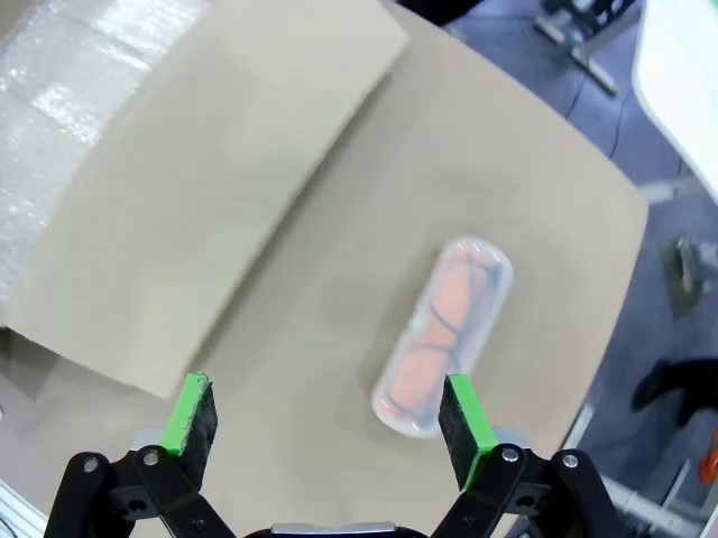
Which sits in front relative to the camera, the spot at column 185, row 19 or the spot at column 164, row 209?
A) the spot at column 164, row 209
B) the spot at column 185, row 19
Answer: A
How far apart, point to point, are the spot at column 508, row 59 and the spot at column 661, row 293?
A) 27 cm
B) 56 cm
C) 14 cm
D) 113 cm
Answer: D
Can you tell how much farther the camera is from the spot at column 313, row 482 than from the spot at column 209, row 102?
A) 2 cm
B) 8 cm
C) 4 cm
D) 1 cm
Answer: B
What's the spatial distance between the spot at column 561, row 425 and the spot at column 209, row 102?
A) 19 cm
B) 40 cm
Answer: B
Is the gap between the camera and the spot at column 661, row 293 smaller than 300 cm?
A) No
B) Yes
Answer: B
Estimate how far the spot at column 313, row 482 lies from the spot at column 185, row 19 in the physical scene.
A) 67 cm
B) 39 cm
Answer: B
